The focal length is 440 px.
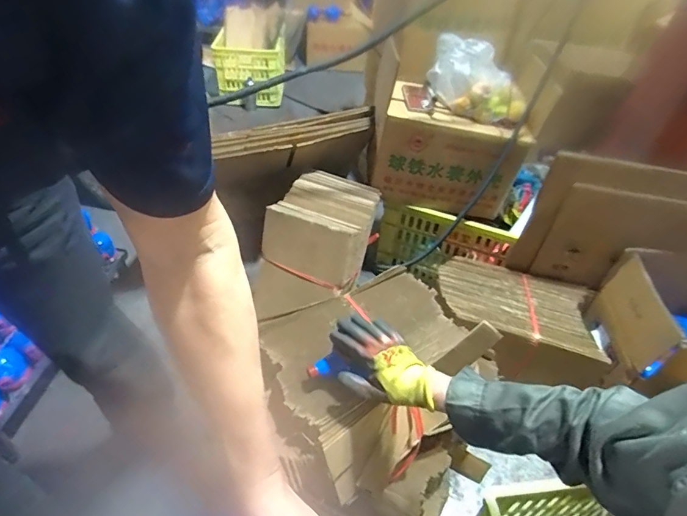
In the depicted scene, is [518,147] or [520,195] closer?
[518,147]

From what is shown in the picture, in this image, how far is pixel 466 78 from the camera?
118.5 cm

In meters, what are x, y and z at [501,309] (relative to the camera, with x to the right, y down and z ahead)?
(0.399, 0.131, 1.119)

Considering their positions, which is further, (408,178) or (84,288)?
(408,178)

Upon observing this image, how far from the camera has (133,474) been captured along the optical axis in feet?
3.497

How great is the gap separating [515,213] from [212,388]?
4.062 ft

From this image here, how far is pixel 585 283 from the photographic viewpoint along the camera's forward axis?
1207 mm

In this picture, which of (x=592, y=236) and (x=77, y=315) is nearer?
(x=77, y=315)

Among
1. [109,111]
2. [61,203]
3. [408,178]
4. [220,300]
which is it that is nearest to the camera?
[109,111]

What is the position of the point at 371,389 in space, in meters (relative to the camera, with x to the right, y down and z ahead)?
(0.043, 0.200, 0.670)

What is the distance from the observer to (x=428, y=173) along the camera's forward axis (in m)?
1.221

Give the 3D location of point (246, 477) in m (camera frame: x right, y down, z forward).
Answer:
(-0.082, 0.184, 0.369)

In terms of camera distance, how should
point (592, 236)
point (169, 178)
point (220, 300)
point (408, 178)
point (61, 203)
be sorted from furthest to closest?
point (408, 178)
point (592, 236)
point (61, 203)
point (220, 300)
point (169, 178)

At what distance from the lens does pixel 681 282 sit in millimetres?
1100

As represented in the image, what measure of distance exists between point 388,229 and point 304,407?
80.3cm

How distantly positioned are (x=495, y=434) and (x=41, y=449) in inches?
39.76

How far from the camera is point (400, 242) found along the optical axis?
1.436 metres

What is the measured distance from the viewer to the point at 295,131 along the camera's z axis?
1.266 meters

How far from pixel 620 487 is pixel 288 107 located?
2.379m

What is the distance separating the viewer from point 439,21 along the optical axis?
1.245 metres

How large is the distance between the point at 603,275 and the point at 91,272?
1173 millimetres

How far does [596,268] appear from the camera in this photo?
3.837 ft

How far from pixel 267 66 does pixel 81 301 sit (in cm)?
201.3
